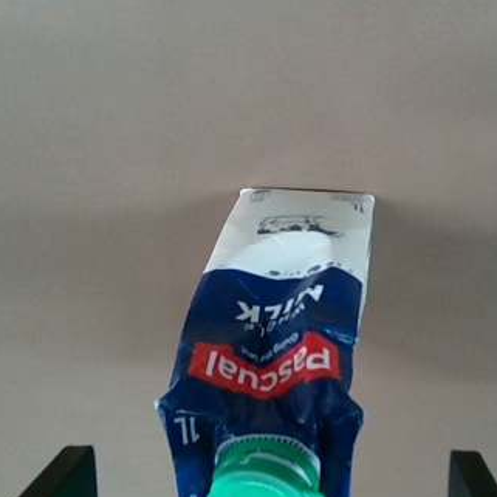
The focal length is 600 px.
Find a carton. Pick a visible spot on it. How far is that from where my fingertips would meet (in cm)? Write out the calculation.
Where the fingertips would meet: pixel (278, 465), depth ≈ 16.4 cm
Carton: pixel (276, 353), depth ≈ 19.5 cm
Forward = object depth - fingertip depth = 19.5 - 16.4 = 3.1 cm
Right of the fingertips ≈ -0.3 cm
Down from the fingertips ≈ -2.5 cm
Total distance = sqrt(forward^2 + right^2 + down^2) = sqrt(3.1^2 + (-0.3)^2 + (-2.5)^2) = 4.0 cm
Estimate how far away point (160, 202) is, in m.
0.337
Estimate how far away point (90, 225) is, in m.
0.346
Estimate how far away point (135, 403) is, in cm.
40.1
